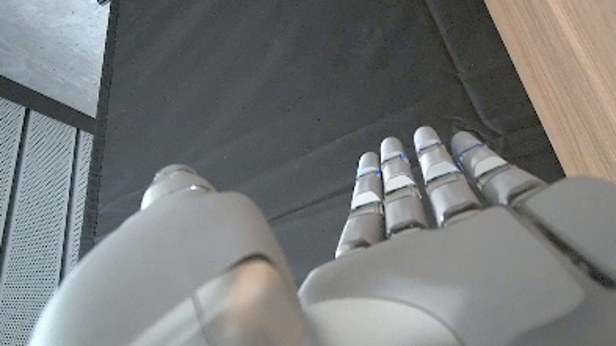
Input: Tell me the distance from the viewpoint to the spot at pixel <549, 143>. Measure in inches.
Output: The spot at pixel <549, 143> sits about 17.9 in away.
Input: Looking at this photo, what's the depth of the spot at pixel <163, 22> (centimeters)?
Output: About 91.8 cm.
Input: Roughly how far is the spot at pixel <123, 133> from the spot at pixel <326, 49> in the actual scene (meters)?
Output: 0.493 m or so.
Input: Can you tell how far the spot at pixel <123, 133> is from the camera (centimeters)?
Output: Approximately 83.7 cm.
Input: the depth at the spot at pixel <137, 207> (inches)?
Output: Somewhere near 29.4 in.
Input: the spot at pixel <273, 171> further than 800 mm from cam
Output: no
